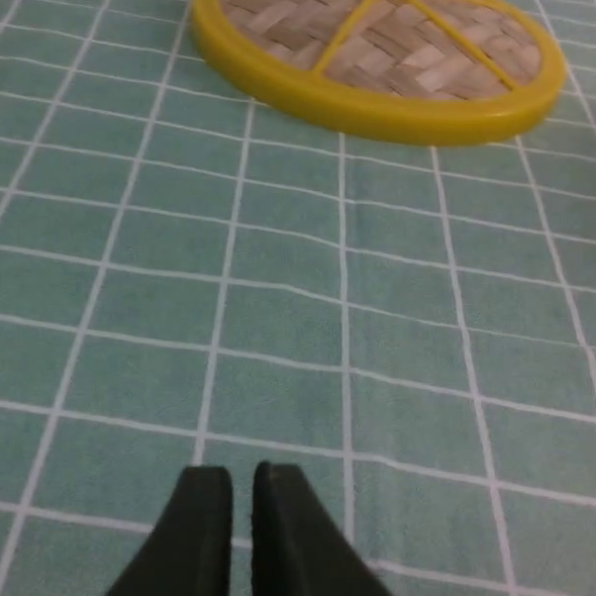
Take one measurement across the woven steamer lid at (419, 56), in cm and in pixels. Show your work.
Real size ≈ 21.1 cm
Endpoints: (194, 5), (559, 88)
Size in the image = √((559 - 194)² + (88 - 5)²) = 374 px
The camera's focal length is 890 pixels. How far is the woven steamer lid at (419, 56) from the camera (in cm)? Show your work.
Distance = focal length · real size / size in the image = 890 · 21.1 / 374 = 50.2 cm
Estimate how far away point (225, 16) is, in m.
0.505
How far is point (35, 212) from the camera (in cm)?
37.7
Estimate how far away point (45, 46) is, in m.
0.497
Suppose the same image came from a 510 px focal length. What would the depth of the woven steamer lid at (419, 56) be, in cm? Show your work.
Distance = focal length · real size / size in the image = 510 · 21.1 / 374 = 28.8 cm
